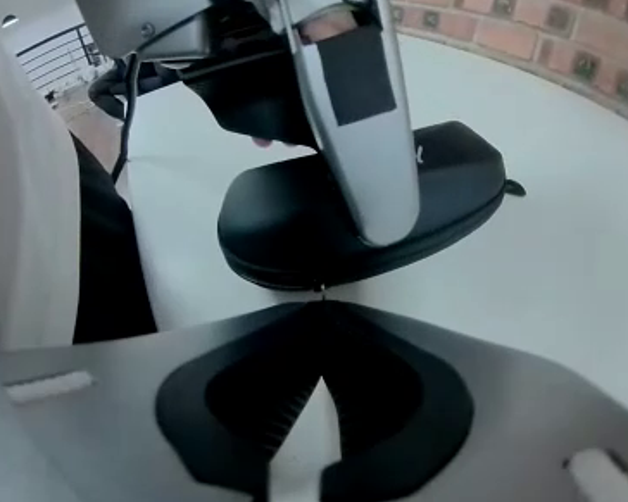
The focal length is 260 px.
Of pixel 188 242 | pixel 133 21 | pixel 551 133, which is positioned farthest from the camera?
pixel 551 133

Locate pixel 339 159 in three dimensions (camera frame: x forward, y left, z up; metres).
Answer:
(0.098, -0.010, 0.036)

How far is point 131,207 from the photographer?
0.658 feet

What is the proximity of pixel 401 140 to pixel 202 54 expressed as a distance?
3.85 inches

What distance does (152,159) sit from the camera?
9.20 inches

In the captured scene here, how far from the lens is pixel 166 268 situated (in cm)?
16.6

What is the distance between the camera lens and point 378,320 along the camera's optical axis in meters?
0.079

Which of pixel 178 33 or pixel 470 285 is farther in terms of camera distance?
pixel 470 285

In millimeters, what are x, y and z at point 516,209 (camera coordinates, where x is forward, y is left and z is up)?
(166, -152, 23)

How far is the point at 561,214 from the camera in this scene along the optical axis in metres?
0.158

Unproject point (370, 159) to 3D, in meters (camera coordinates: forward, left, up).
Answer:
(0.097, -0.022, 0.035)

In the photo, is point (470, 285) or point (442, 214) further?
point (470, 285)

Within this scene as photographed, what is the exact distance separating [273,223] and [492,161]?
119 mm

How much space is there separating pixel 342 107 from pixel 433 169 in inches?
2.27

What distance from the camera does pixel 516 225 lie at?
0.159 m

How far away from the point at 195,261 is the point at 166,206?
0.216 ft

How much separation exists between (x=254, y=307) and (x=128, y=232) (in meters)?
0.118

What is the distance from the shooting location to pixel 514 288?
0.451ft

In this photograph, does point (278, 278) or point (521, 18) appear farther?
point (521, 18)

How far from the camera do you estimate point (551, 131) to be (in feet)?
0.697

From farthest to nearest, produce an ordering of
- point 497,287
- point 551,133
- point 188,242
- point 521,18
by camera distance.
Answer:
1. point 521,18
2. point 551,133
3. point 188,242
4. point 497,287

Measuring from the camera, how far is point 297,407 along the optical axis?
87 millimetres

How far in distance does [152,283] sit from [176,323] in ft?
0.114
